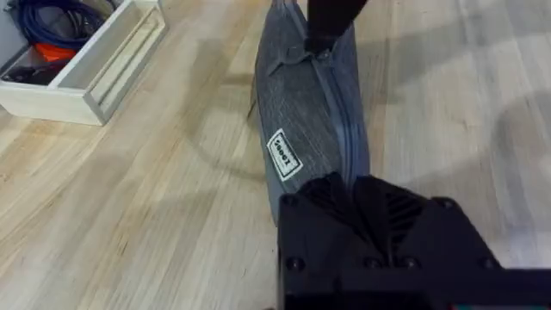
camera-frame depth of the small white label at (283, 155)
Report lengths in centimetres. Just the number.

23.4

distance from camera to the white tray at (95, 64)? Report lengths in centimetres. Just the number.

34.5

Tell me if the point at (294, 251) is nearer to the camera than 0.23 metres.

yes

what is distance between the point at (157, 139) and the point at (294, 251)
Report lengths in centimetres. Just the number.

24.0

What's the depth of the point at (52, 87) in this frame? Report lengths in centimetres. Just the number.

30.0

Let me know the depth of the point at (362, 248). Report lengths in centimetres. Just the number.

11.1

